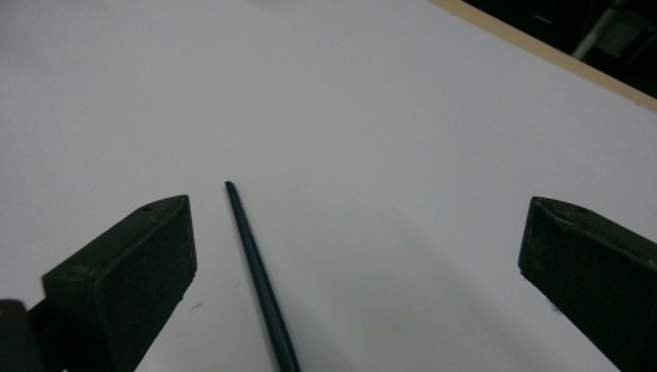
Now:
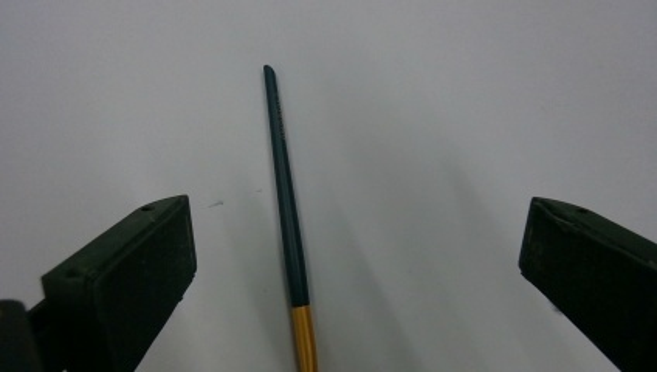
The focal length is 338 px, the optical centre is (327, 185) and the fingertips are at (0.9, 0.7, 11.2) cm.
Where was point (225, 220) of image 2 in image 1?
[207, 320]
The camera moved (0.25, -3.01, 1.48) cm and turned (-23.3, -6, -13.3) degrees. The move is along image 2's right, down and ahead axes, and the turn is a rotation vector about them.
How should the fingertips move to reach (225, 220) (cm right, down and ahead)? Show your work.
In image 1: (207, 320)
Lens distortion: small
Corrected for the turn = (207, 320) rotated by (23.3, 6, 13.3) degrees = (241, 151)
Parallax in y = 151 - 220 = -69 px
Pixels from centre = 151 - 185 = -34 px
Depth = (focal length * move down - pixels from centre * move ahead) / parallax = (338 * (-3.01) - (-34) * 1.48) / (-69) = (-1017.38 - (-50.32)) / (-69) = -967.06 / (-69) = 14.0 cm
Right of the camera = (x - centre x) * depth / focal length = (225 - 327) * 14.0 / 338 = -4.2 cm
Down from the camera = (y - centre y) * depth / focal length = (220 - 185) * 14.0 / 338 = 1.4 cm
From the fingertips = (right, down, depth) - fingertips = (-4.2, 1.4, 14.0) - (0.9, 0.7, 11.2) = (-5.1, 0.7, 2.8) cm
Between the fingers? no
